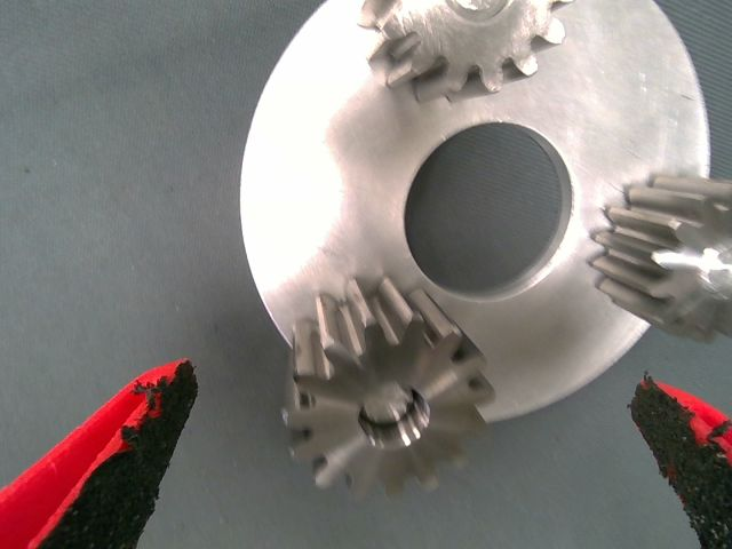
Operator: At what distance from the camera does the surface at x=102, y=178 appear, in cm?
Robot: Somewhere near 11.9 cm.
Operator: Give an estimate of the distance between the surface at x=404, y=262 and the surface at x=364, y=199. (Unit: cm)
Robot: About 2.2 cm, straight-line.
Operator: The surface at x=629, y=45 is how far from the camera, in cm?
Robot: Roughly 12.1 cm.
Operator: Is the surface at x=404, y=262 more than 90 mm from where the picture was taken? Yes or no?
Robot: yes
